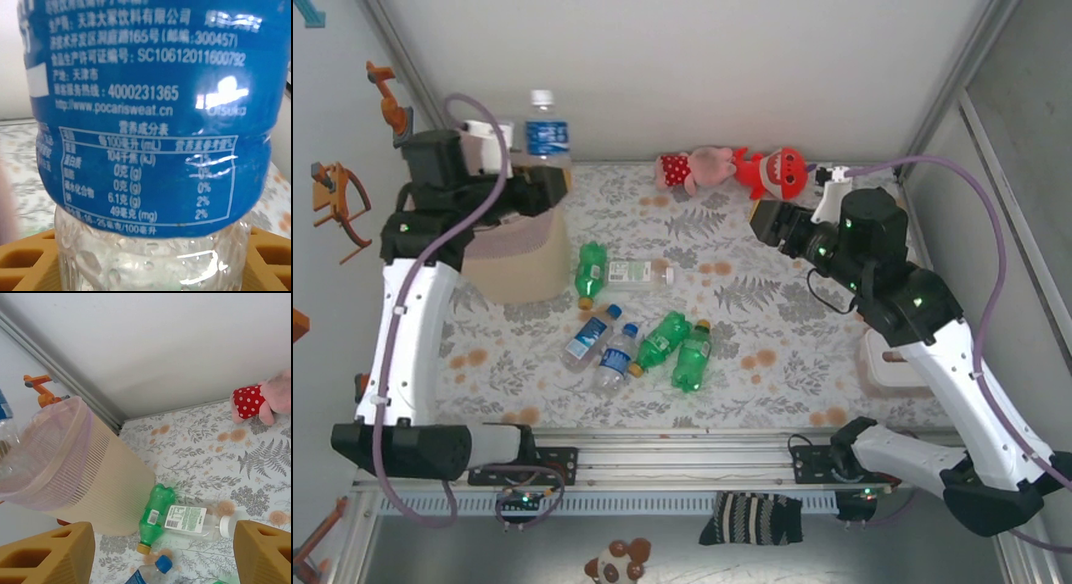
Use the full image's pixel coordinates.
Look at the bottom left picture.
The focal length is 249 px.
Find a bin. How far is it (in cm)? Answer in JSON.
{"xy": [67, 463], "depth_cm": 45.8}
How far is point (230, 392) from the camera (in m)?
0.740
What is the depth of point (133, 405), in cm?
97.3
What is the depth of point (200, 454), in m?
0.659
